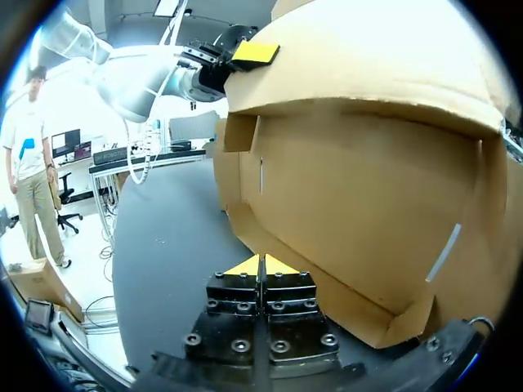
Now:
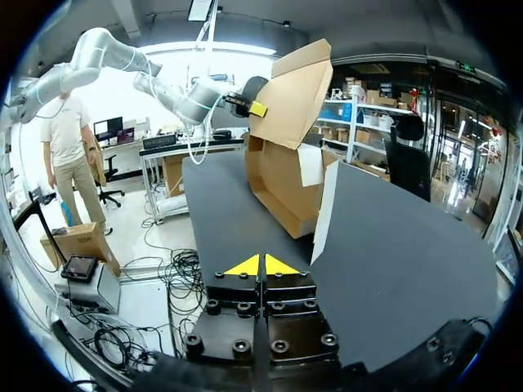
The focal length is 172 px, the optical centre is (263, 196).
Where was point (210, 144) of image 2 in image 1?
[165, 157]
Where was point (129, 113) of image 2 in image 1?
[87, 125]
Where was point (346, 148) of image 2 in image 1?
hidden
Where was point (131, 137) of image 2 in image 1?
[88, 152]
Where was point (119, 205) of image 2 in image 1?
[77, 231]
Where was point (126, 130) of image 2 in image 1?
[83, 144]
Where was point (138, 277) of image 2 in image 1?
[103, 323]
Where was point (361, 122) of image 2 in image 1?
hidden
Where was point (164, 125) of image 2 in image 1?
[122, 139]
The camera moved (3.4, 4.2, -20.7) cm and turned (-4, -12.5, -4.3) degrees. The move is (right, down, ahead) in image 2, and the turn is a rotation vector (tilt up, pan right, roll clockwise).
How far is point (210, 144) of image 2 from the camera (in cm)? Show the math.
In image 1: (165, 157)
Lens distortion: too large to triangulate
Depth by eye ≈ 140.9 cm
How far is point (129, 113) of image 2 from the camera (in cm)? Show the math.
In image 1: (87, 125)
Lens distortion: too large to triangulate
Depth by eye ≈ 224.0 cm
